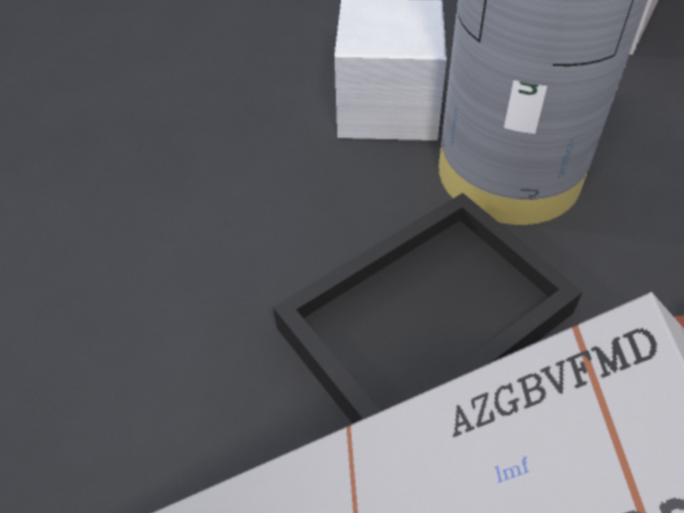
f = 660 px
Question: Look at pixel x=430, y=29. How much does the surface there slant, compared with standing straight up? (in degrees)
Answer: 90°

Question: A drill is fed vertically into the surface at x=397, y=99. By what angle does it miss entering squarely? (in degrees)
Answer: 90°

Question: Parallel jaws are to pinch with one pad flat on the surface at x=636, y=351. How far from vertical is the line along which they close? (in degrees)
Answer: 39°

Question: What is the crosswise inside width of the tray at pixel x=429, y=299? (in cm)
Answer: 5 centimetres

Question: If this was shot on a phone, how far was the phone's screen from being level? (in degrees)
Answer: 38°

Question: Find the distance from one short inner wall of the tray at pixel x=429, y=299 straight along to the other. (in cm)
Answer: 8 centimetres

